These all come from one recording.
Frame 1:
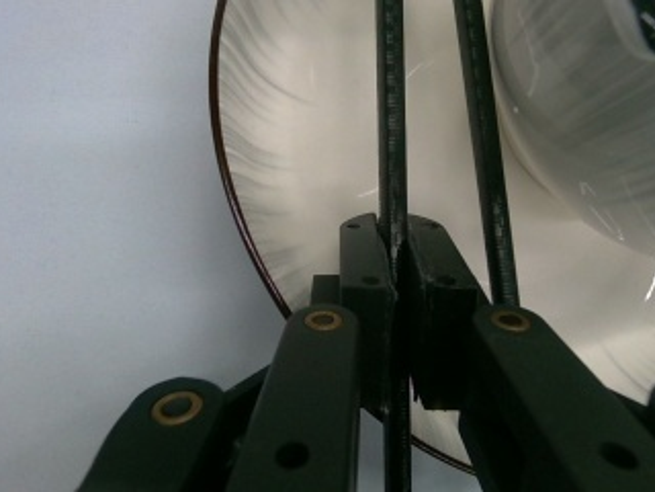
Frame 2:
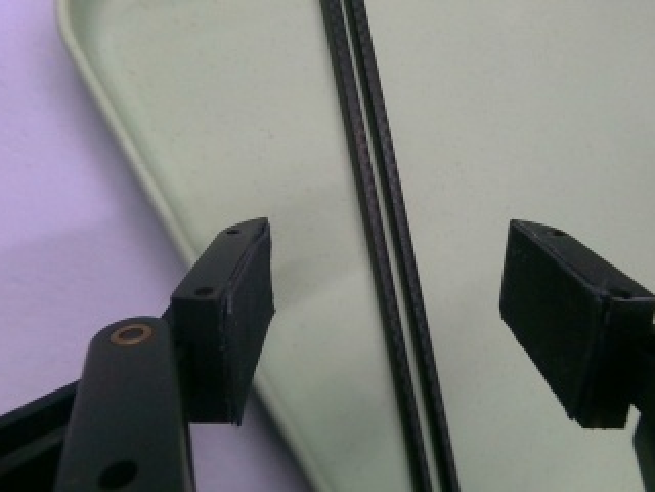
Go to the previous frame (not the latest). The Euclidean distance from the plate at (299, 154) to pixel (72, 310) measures 67 millimetres.
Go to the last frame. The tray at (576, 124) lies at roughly 197 millimetres from the camera.
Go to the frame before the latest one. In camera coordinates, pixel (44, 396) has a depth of 102 millimetres.
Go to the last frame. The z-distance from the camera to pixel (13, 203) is 119 millimetres.
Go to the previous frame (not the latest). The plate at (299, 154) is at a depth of 117 millimetres.
